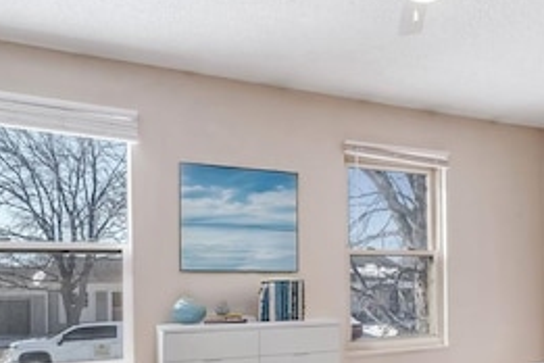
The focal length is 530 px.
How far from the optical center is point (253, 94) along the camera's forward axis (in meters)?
4.15

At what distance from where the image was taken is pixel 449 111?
4563mm

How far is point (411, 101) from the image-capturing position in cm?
435

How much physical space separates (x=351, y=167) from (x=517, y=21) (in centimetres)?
171

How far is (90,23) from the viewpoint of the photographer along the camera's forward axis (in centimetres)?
341

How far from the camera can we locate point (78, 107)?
375cm

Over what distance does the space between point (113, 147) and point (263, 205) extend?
1.06 m

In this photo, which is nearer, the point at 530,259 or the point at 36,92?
the point at 36,92

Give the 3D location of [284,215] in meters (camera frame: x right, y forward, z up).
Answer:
(0.12, 4.02, -0.28)

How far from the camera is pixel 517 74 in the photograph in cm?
370

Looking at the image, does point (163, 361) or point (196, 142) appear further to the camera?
point (196, 142)

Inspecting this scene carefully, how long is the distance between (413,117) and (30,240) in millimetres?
3007

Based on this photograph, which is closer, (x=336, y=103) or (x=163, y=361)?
(x=163, y=361)

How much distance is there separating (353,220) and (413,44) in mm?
1489

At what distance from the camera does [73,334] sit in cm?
359

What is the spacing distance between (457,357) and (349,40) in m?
2.75

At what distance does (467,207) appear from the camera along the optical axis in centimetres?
452

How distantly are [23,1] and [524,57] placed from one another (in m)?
2.91

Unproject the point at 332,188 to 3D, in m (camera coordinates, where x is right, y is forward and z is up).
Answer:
(0.51, 4.20, -0.08)

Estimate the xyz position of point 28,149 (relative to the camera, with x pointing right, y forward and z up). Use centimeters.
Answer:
(-149, 375, 15)

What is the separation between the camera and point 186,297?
12.2ft
